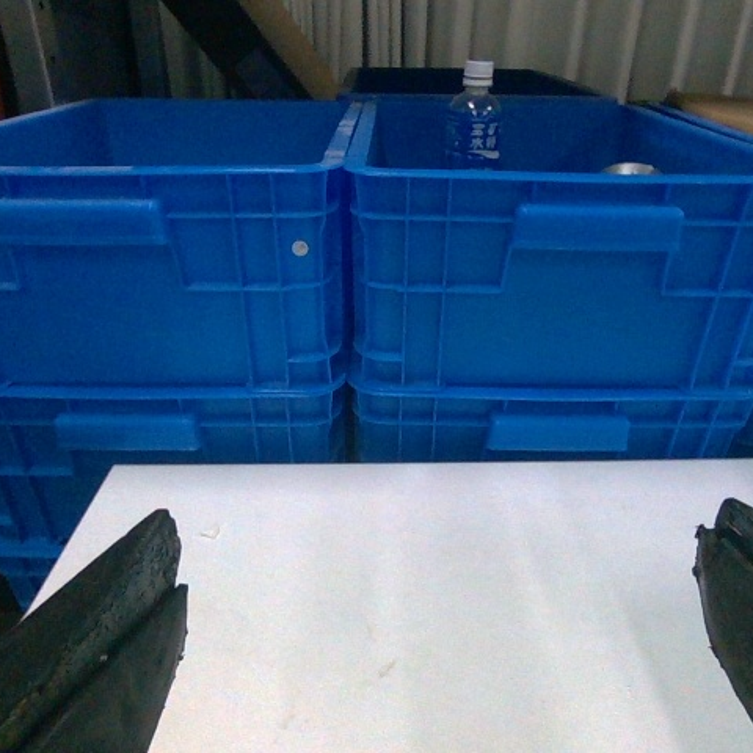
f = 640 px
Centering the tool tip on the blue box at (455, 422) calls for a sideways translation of 4.3 cm to the right.
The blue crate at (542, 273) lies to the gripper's right.
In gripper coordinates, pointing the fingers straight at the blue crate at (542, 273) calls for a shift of 9.4 cm to the right and 7.6 cm down.
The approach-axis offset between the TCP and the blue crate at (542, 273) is 32.7 cm.
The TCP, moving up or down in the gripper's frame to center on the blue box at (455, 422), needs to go 19.5 cm down.
